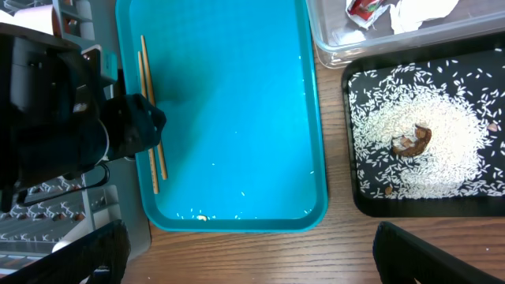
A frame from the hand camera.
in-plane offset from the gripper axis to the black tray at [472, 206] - Right: 25.7 cm and down: 12.0 cm.
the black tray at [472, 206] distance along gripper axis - 16.7 cm.
